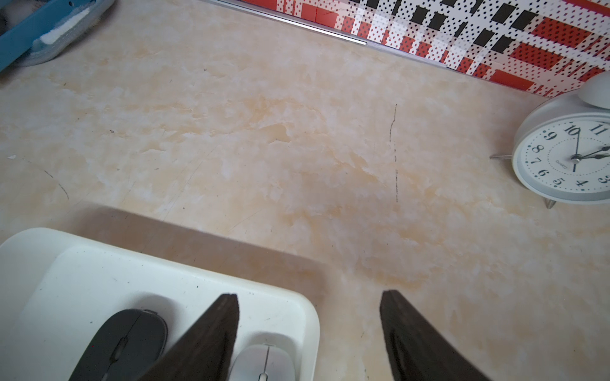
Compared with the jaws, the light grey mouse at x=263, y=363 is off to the left.
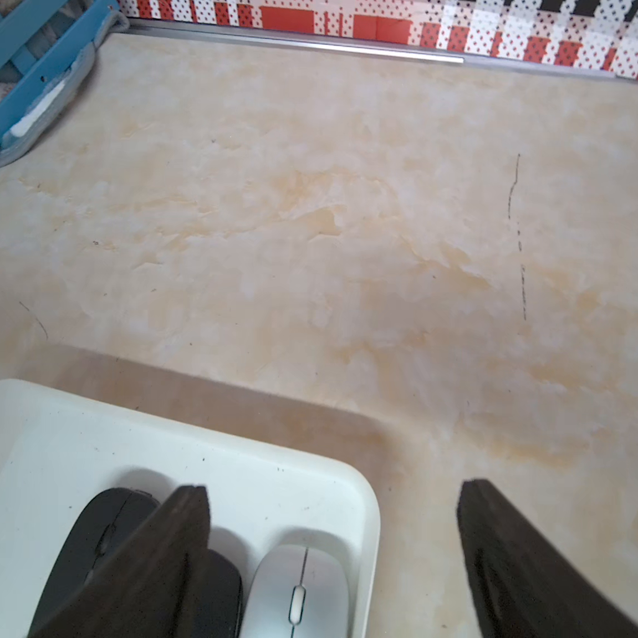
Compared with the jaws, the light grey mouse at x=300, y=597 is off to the left.
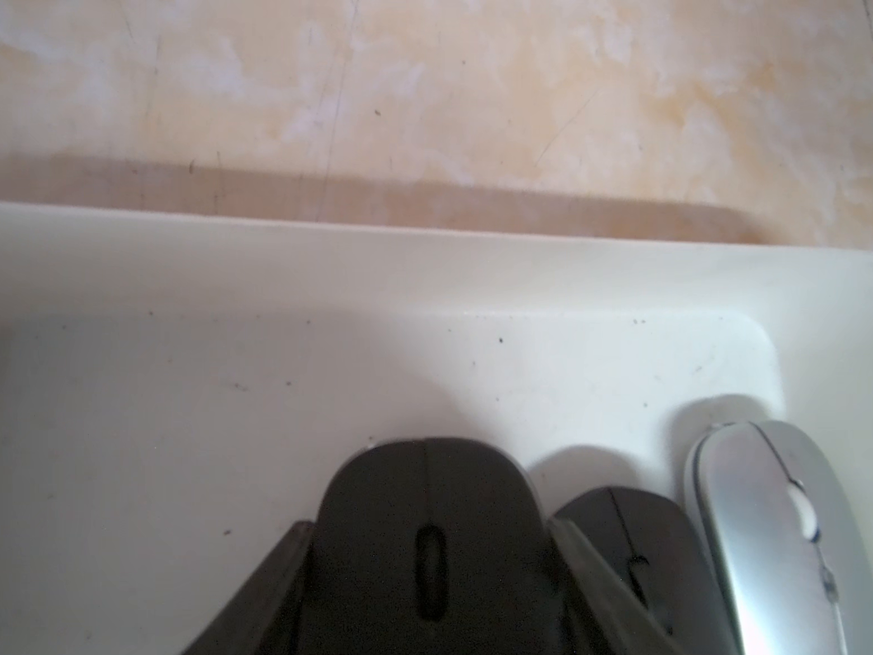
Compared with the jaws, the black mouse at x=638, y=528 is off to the right.
